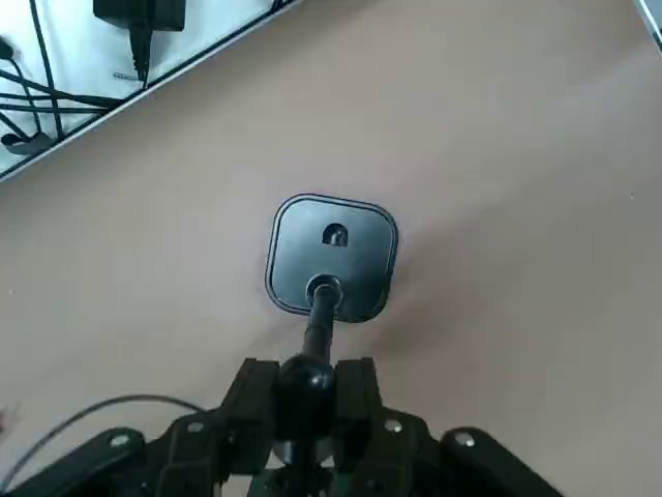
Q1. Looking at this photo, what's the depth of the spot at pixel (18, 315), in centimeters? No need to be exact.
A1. About 42 cm

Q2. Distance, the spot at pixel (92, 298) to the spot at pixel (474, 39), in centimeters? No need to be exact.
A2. About 48 cm

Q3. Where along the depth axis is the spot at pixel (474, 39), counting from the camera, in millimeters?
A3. About 404 mm

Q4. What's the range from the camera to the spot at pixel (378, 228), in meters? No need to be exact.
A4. About 0.39 m

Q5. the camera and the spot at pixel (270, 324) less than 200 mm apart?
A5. No

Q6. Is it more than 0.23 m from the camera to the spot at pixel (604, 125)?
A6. Yes

